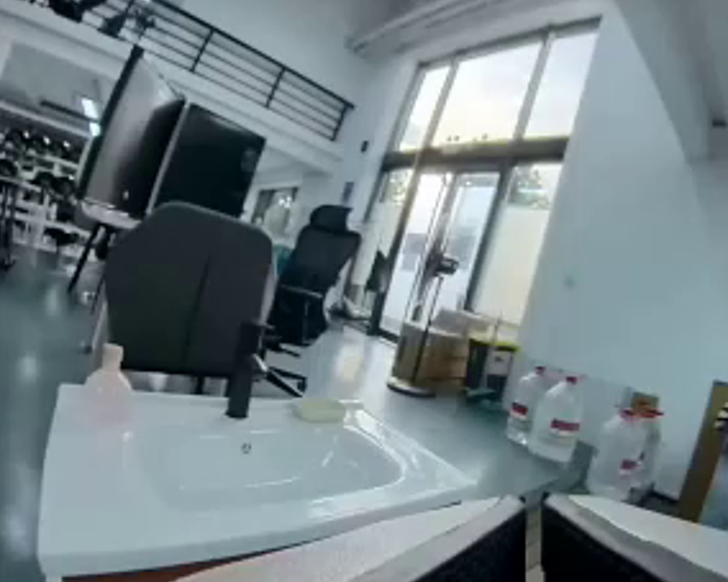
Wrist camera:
| depth to the surface at (329, 270) | 229 centimetres |
| depth to the surface at (690, 26) | 138 centimetres |
| depth to the surface at (449, 6) | 490 centimetres |
| depth to the surface at (608, 257) | 265 centimetres |
| depth to the surface at (311, 188) | 731 centimetres |
| depth to the surface at (455, 149) | 482 centimetres |
| the surface at (285, 175) depth | 764 centimetres |
